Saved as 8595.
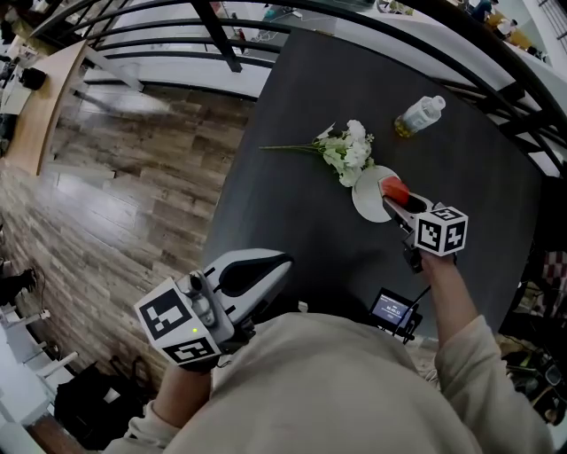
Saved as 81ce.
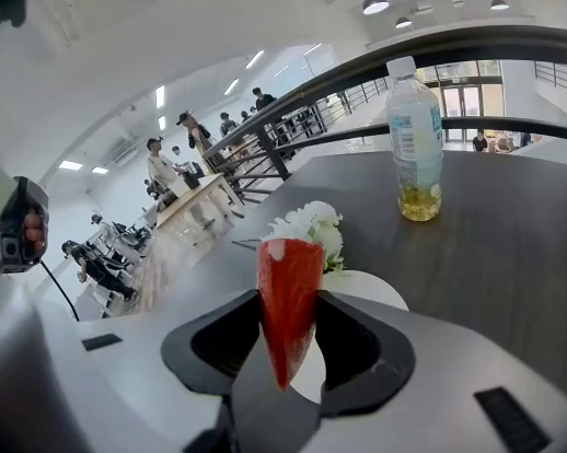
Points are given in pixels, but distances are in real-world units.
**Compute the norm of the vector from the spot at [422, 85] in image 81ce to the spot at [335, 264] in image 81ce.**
9.4 inches.

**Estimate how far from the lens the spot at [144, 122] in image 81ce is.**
147.9 inches.

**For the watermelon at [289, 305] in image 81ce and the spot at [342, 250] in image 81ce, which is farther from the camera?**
The spot at [342, 250] in image 81ce.

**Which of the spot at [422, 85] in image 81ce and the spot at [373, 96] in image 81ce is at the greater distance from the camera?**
The spot at [373, 96] in image 81ce.

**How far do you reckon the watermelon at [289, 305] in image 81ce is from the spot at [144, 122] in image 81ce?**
258.7 inches.

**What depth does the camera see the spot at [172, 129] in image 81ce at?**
185.1 inches.

